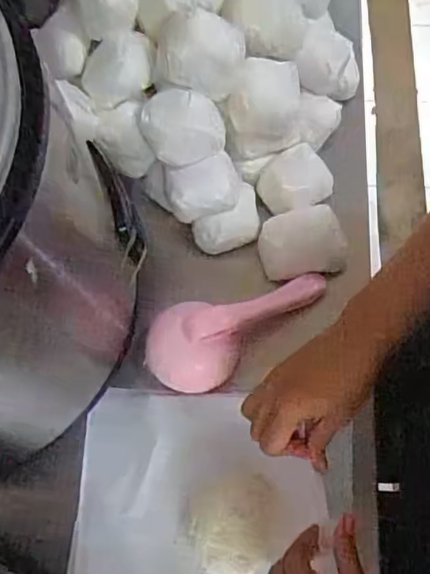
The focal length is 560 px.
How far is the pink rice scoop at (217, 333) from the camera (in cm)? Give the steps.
Edges: (147, 335), (323, 295)
Physical size ≈ 18.1 cm
Size in the image = √((323 - 147)² + (335 - 295)²) = 180 px
Depth = focal length · physical size / size in the image = 560 · 18.1 / 180 = 56.3 cm
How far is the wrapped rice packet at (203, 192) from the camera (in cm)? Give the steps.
Edges: (167, 197), (240, 178)
Physical size ≈ 8.3 cm
Size in the image = √((240 - 167)² + (197 - 178)²) = 75 px
Depth = focal length · physical size / size in the image = 560 · 8.3 / 75 = 62.0 cm
